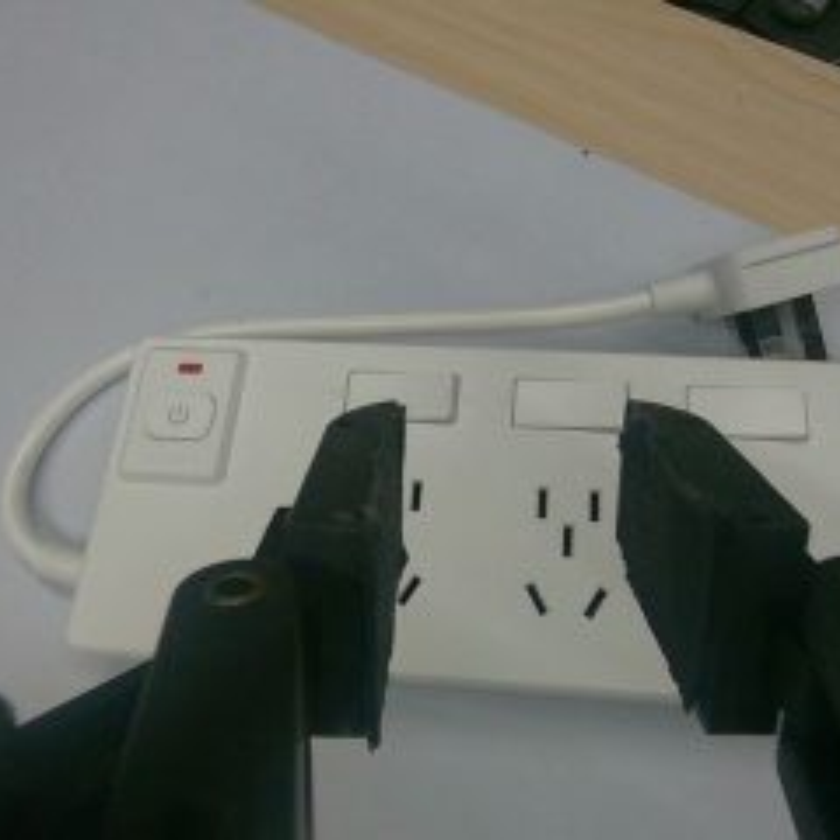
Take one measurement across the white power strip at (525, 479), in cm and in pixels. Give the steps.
True size: about 8.4 cm
Edges: (516, 687), (531, 351)
Size in pixels = sqrt((531 - 516)^2 + (687 - 351)^2) = 336 px
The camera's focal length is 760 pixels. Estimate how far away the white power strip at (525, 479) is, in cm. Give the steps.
Distance from the camera = focal length * true size / size in pixels = 760 * 8.4 / 336 = 19.0 cm
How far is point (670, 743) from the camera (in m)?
0.184
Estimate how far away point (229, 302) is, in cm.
24.3
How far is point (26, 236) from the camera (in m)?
0.260
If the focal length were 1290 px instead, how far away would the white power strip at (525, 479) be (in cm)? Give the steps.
Distance from the camera = focal length * true size / size in pixels = 1290 * 8.4 / 336 = 32.2 cm
